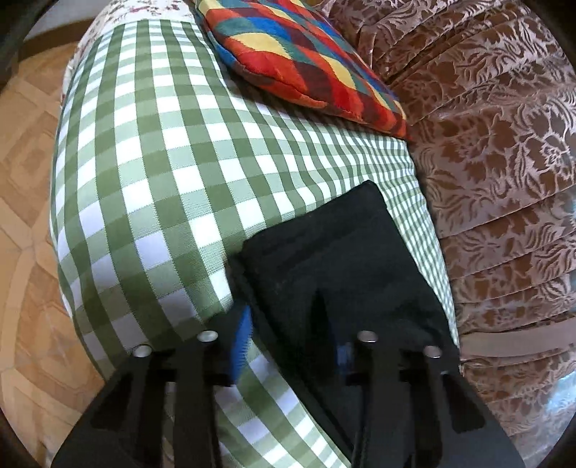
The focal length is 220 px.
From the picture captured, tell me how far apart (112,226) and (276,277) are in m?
0.092

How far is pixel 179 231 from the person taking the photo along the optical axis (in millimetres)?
102

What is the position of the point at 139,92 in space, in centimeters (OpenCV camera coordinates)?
(-10.0, -9.9, 9.8)

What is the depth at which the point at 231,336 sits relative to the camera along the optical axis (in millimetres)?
81

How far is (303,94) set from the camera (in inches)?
6.43

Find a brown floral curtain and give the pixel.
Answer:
[504,144]

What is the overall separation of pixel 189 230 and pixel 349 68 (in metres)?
0.294

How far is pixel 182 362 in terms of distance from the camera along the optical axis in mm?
62

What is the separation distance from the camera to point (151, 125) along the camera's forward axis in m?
0.101

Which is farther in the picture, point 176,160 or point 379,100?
point 379,100

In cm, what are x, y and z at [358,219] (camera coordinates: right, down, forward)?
(6.0, -1.8, 18.3)

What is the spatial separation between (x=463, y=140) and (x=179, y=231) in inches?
20.40

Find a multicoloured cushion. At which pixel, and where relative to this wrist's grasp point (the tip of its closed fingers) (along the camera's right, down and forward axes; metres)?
(306, 54), offset (0.019, -0.227, 0.037)

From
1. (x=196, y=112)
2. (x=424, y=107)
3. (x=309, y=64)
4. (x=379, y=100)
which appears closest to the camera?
(x=196, y=112)

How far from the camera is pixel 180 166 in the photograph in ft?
0.356

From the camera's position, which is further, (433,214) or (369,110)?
(433,214)

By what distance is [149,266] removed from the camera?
0.089m

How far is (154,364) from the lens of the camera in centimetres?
6.1

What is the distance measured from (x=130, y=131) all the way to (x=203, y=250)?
0.085 metres
